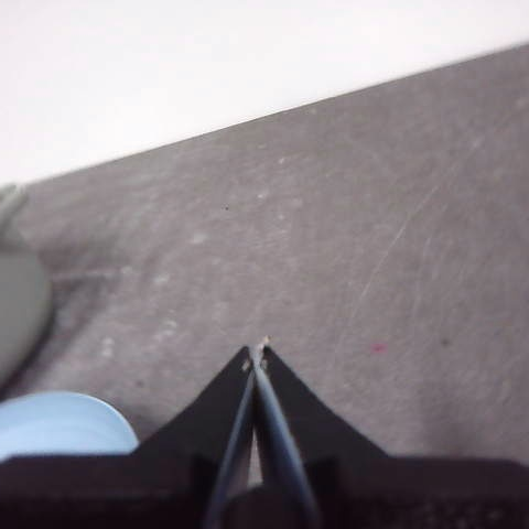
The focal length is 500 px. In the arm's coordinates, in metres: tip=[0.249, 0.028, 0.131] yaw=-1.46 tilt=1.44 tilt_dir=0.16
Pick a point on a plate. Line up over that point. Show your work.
Plate: at (17, 440)
Going straight down, the gripper lands: below the picture
Offset right in the picture ≈ -0.194 m
Offset up in the picture ≈ 0.116 m
Picture right, in the arm's axes = (cos(yaw), sin(yaw)) = (cos(-1.46), sin(-1.46)) = (0.111, -0.994)
Picture up, in the arm's axes = (-sin(yaw), cos(yaw)) = (0.994, 0.111)
Move = offset right × picture right + offset up × picture up = -0.194 × (0.111, -0.994) + 0.116 × (0.994, 0.111) = (0.094, 0.206) m
Goal = tip + move = (0.249, 0.028) + (0.094, 0.206) = (0.343, 0.234) m
Length of the move = √(0.094² + 0.206²) = 0.226 m
Lined up before the move (within 0.02 m)? 0.226 ≥ 0.02, so no
